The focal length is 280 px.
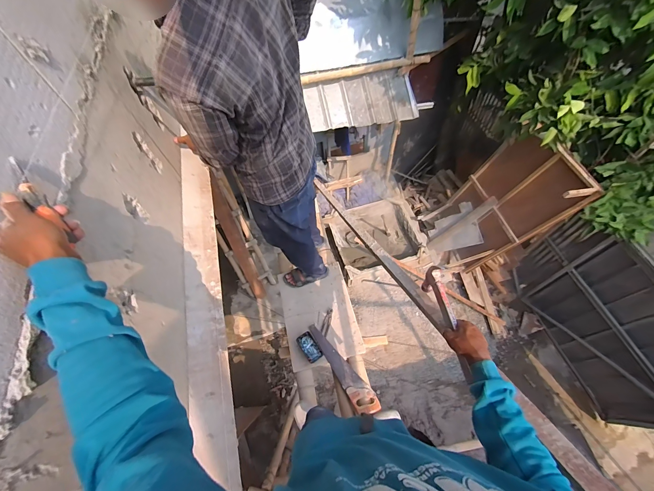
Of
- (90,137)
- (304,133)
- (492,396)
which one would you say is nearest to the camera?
(492,396)

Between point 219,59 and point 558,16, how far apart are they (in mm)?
2512

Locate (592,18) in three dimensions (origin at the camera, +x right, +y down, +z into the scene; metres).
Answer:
(1.678, -1.437, 1.746)

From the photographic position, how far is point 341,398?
1260 millimetres

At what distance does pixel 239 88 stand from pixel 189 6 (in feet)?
0.484

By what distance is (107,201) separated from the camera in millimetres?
581

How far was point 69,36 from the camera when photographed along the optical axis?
607mm

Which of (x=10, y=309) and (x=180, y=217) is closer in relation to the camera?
(x=10, y=309)

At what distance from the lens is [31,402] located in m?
0.340

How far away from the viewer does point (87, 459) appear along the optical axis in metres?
0.266

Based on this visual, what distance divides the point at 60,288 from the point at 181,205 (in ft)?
2.170

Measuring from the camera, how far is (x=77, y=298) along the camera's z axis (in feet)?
1.072

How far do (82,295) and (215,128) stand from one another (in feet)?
1.483

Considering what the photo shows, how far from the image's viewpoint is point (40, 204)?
15.37 inches

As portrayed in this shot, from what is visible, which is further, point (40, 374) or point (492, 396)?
point (492, 396)

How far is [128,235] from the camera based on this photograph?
611mm

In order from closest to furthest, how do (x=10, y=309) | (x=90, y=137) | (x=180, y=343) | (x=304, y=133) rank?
1. (x=10, y=309)
2. (x=90, y=137)
3. (x=180, y=343)
4. (x=304, y=133)

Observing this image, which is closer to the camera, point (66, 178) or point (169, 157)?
point (66, 178)

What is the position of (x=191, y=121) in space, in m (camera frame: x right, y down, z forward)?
(-0.303, -0.277, 0.619)

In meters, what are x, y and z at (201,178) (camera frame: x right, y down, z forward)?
(-0.471, -0.250, 1.035)

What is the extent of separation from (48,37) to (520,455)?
1.090 metres

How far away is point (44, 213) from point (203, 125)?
35.6cm

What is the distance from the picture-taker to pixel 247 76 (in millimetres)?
601
